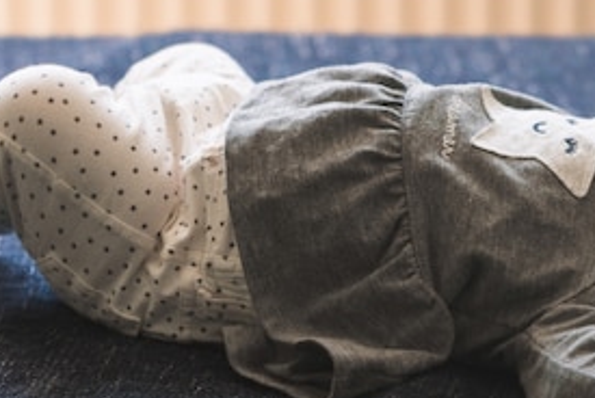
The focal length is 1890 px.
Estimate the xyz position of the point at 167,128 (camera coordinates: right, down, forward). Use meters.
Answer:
(-0.10, -0.05, 1.40)

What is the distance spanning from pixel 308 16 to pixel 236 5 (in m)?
0.10

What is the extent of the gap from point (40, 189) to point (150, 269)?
0.09 metres

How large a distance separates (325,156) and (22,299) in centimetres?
25

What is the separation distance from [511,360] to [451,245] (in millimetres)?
91

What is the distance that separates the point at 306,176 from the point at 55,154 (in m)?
0.18

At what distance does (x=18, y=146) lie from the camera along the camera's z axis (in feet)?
4.34

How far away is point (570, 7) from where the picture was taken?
250 cm

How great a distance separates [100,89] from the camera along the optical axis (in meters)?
1.36

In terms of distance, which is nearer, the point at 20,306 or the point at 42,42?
the point at 20,306

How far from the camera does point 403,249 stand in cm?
127

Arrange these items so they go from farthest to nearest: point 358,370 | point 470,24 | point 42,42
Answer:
point 470,24 → point 42,42 → point 358,370

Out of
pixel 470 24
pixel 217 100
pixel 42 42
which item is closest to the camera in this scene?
pixel 217 100

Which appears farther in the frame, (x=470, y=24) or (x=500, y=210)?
(x=470, y=24)

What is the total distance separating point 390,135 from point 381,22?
122 centimetres

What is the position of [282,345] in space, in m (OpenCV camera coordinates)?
(-0.01, 0.10, 1.26)

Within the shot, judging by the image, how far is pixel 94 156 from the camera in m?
1.33

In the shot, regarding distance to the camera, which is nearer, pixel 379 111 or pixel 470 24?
pixel 379 111

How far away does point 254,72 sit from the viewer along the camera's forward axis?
178cm

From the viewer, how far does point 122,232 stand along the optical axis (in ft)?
4.37

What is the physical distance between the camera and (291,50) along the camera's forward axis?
1.83 metres

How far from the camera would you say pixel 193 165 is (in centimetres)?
135

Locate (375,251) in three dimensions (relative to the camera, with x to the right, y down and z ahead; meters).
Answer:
(0.05, 0.04, 1.28)
